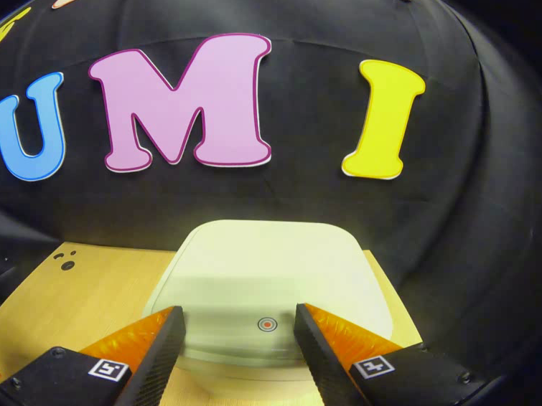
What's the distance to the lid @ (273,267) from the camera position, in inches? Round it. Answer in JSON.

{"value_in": 8}

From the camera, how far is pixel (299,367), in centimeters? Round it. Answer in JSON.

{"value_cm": 12}

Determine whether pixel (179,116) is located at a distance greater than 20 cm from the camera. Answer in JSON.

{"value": true}

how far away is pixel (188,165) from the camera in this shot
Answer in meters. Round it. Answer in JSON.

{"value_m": 0.43}

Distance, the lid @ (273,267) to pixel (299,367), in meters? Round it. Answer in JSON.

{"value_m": 0.11}

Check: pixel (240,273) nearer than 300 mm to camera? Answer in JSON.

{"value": true}

